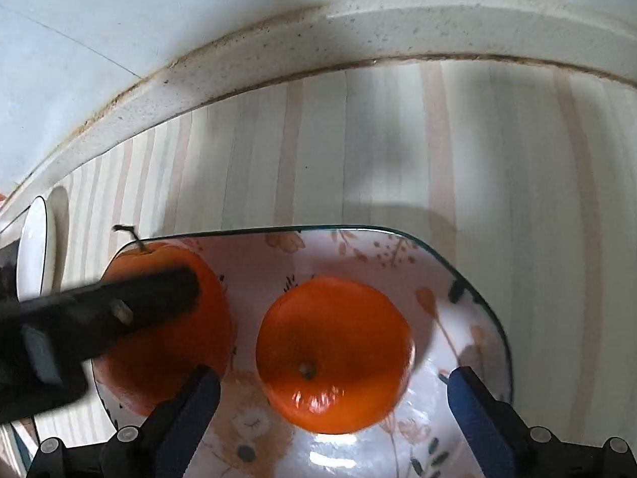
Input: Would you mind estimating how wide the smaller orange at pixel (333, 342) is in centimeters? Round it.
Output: 6 centimetres
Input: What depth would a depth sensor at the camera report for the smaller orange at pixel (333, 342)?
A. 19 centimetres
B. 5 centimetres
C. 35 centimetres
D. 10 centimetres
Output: D
